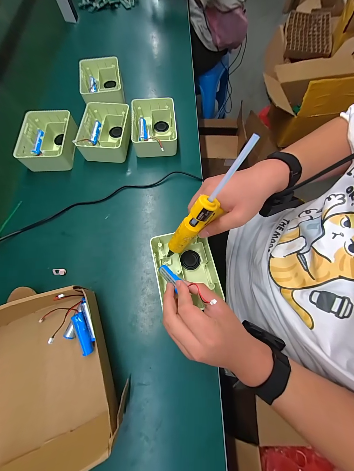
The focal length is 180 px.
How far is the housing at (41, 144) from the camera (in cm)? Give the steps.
Endpoints: (14, 149), (75, 149)
True span ≈ 14.7 cm
Span in pixels = 75 - 14 = 61 px
Distance = focal length · true span / span in pixels = 180 · 14.7 / 61 = 43.4 cm
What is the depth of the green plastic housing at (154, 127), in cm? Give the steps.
Endpoints: (154, 98), (154, 157)
True span ≈ 14.8 cm
Span in pixels = 157 - 98 = 59 px
Distance = focal length · true span / span in pixels = 180 · 14.8 / 59 = 45.2 cm
